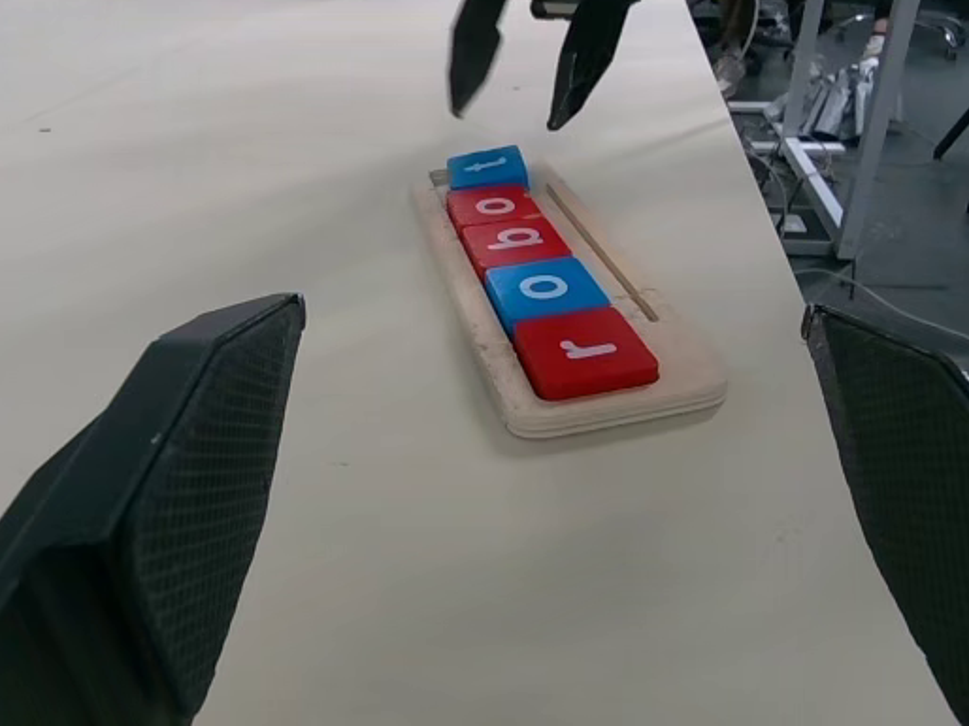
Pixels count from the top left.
Question: the wooden tray vs the blue block at <545, 287>, which is further away
Answer in a sentence.
Answer: Looking at the wooden tray and the blue block at <545, 287>, the one further back is the blue block.

Question: What's the depth of the red block at <587, 353> in this frame? Give it in inches. No need to be exact. Answer in a sentence.
Answer: The estimated depth of the red block at <587, 353> from the camera is 7 inches.

Question: check: width of the red block at <587, 353> < 0.7 inches? (yes/no)
Answer: No.

